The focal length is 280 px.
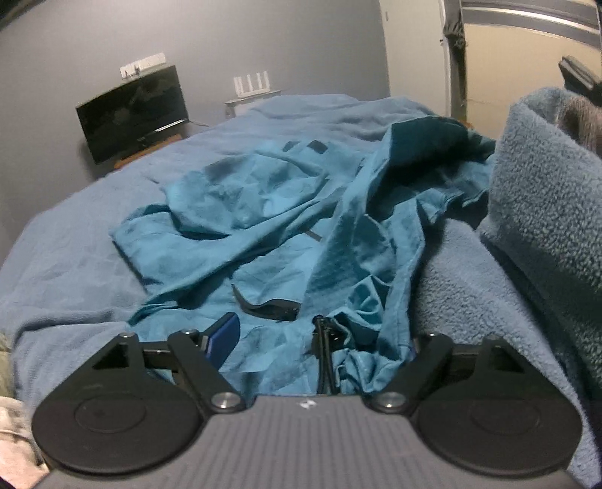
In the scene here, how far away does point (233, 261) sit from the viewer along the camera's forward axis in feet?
1.501

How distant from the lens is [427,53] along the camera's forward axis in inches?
78.28

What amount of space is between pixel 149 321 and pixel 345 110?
0.917m

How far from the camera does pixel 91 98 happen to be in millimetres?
1398

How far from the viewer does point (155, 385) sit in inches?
2.39

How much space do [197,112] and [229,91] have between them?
30.9 centimetres

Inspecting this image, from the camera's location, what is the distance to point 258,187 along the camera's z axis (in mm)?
597

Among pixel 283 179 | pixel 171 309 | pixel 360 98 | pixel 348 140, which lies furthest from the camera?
pixel 360 98

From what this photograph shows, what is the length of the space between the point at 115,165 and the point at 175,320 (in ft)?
6.039

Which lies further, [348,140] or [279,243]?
[348,140]

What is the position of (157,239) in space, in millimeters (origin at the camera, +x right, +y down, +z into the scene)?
(-269, -26, 472)

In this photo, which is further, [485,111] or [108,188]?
[485,111]

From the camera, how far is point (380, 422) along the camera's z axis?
0.175 feet

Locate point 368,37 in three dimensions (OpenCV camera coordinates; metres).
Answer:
(0.685, -2.238, 2.214)

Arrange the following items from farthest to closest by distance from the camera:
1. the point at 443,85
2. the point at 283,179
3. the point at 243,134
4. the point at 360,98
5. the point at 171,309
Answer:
the point at 360,98 > the point at 443,85 > the point at 243,134 > the point at 283,179 > the point at 171,309

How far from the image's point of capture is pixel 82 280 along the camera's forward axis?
42.0 cm

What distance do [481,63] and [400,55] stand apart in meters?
1.460

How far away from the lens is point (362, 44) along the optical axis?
2226 mm

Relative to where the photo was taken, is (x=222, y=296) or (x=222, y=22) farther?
(x=222, y=22)

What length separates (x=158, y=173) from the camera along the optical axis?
32.68 inches

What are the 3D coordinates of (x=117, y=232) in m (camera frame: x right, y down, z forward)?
(-0.395, -0.044, 0.505)

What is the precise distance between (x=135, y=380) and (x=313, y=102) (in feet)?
4.044

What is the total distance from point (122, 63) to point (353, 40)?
2122 millimetres
